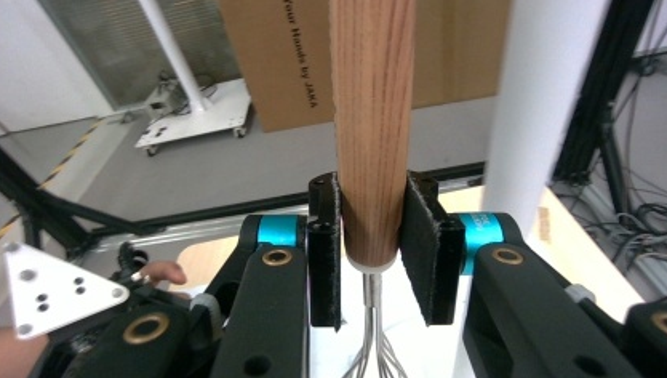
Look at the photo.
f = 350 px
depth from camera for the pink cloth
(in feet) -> I don't see any pink cloth in this image.
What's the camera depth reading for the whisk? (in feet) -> 0.3 feet
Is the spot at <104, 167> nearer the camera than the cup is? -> I don't see the cup anywhere in the frame.
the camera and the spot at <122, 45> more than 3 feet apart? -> yep
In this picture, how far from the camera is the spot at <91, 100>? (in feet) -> 8.8 feet
